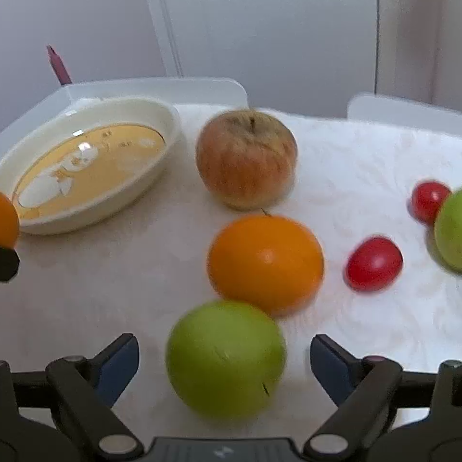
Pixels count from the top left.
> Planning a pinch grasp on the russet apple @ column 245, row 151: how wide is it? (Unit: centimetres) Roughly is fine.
Somewhere near 7 centimetres.
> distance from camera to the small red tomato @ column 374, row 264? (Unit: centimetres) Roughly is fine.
Roughly 19 centimetres from the viewpoint.
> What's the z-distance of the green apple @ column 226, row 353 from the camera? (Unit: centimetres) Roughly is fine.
About 12 centimetres.
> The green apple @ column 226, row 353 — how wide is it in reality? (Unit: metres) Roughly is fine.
Approximately 0.04 metres.
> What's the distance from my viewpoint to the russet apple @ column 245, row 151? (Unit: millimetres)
216 millimetres.
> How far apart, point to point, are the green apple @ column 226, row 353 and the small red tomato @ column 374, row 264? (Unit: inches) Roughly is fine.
Best guess: 4 inches.
